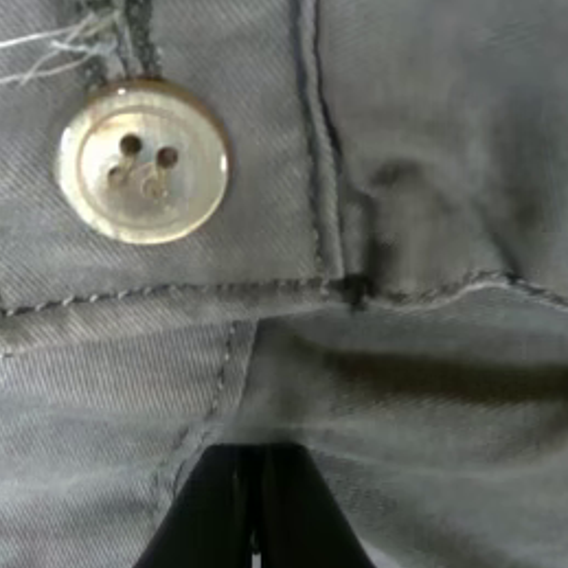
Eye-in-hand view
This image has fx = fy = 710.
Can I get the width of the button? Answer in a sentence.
I'd say 18 mm.
